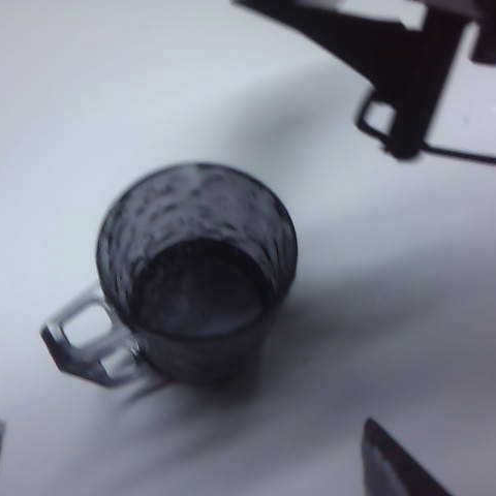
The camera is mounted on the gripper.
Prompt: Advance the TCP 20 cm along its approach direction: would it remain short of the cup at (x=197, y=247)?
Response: no

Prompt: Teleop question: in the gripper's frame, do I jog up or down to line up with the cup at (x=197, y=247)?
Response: down

